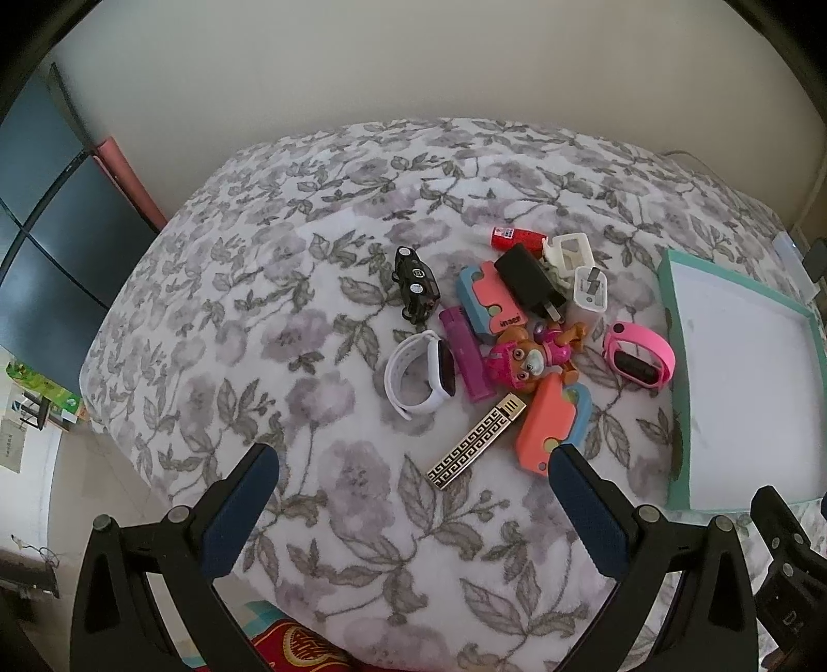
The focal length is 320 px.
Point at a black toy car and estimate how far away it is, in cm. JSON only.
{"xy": [414, 278], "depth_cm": 25.1}
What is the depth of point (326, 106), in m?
0.508
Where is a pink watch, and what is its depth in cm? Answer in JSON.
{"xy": [647, 374], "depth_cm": 19.7}
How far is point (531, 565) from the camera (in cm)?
16.7
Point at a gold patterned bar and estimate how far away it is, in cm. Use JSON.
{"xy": [506, 411], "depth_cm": 20.2}
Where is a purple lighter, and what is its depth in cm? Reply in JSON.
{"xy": [460, 337], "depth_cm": 24.4}
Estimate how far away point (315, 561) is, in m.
0.192
